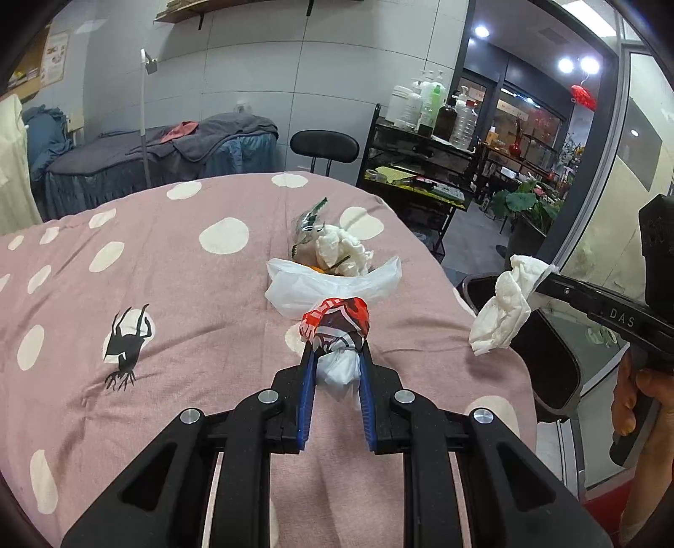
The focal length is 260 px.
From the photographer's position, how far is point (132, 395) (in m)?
0.14

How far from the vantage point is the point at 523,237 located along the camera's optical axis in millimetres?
1666

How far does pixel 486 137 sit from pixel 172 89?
4.26m

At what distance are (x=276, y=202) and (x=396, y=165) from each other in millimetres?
540

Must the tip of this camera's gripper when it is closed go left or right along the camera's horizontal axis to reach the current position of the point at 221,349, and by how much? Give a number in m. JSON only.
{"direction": "left", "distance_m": 0.101}

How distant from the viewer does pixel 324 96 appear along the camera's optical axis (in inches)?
40.03

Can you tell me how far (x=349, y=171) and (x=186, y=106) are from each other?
112.7 centimetres

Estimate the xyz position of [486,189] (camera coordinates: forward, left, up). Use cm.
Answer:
(342.5, -234.6, 148.2)

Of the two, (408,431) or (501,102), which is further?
(501,102)

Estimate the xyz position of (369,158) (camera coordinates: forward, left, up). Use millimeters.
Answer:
(753, -100, 396)

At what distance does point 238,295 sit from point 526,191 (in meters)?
2.45

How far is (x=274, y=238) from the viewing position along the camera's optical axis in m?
0.33

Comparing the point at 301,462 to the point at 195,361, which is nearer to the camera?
the point at 301,462

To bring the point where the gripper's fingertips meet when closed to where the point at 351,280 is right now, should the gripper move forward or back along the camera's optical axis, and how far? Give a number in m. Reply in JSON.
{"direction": "forward", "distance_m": 0.026}

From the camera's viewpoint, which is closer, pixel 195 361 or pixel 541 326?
pixel 195 361

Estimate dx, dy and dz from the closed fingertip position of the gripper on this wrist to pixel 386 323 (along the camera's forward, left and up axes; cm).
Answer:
(12.5, -4.9, -0.6)

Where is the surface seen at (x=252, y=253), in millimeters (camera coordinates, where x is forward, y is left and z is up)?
(311, 108, 37)

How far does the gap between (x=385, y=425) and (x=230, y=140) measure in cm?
93.6

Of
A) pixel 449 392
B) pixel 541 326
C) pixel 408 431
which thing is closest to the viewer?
pixel 408 431

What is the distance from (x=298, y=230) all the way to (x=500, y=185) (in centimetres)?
398.0

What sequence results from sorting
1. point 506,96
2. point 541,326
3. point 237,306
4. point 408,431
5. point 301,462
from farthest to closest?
point 506,96 > point 541,326 > point 237,306 > point 301,462 > point 408,431

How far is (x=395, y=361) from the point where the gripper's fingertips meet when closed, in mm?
100

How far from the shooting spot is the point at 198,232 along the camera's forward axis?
1.022ft

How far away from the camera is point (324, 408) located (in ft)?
0.56

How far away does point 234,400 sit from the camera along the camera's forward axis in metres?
0.16

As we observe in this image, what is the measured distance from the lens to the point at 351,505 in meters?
0.11

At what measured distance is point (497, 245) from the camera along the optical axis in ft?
8.12
